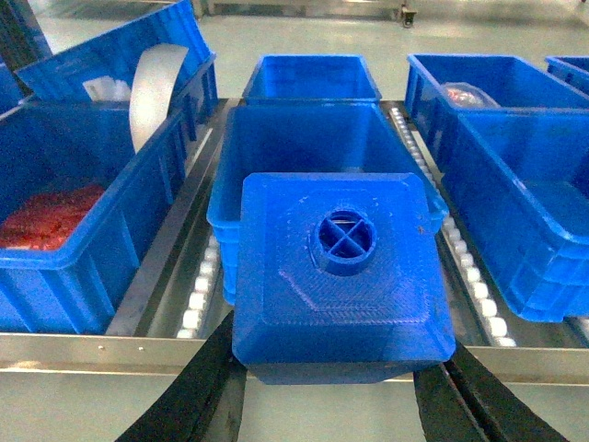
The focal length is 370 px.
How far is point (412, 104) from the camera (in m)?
1.11
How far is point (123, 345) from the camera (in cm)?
51.3
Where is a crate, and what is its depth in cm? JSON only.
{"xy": [516, 181], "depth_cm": 55.3}
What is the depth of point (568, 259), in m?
0.48
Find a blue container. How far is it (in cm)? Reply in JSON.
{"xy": [340, 287], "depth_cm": 7.2}
